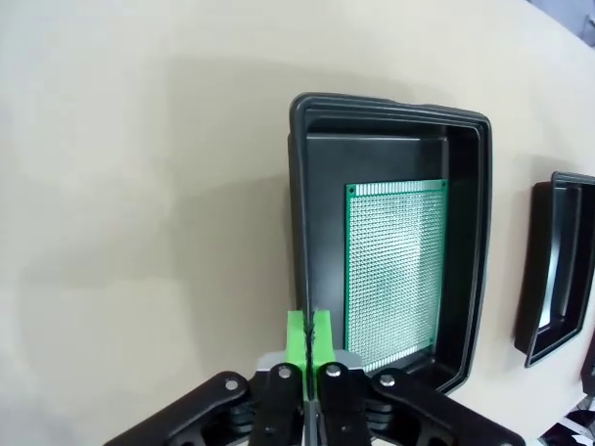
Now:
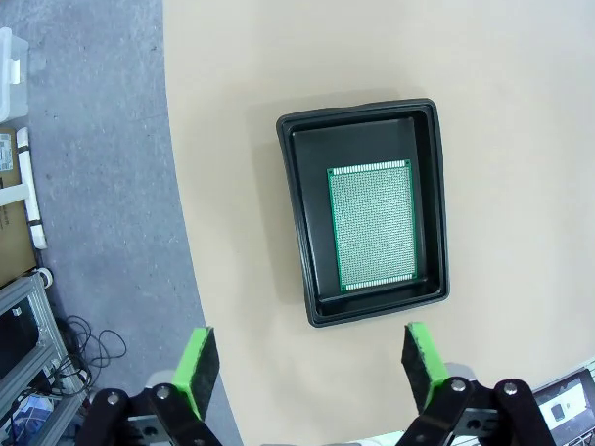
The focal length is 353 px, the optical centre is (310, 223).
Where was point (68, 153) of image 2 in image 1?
out of view
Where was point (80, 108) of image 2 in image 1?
out of view
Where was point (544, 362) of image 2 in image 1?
out of view
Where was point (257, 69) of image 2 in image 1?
out of view
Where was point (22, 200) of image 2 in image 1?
out of view
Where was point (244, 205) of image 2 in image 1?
out of view
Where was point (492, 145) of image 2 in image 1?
[141, 285]
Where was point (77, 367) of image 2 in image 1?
out of view
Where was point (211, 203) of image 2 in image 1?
out of view
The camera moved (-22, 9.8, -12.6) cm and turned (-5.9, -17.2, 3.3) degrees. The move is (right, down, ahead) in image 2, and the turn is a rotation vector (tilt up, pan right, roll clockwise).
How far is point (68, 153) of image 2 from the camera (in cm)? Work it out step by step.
Match in image 1: out of view, so can't triangulate
Depth ≈ 107.0 cm
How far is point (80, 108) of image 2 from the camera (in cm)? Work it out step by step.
Match in image 1: out of view, so can't triangulate
Depth ≈ 103.9 cm
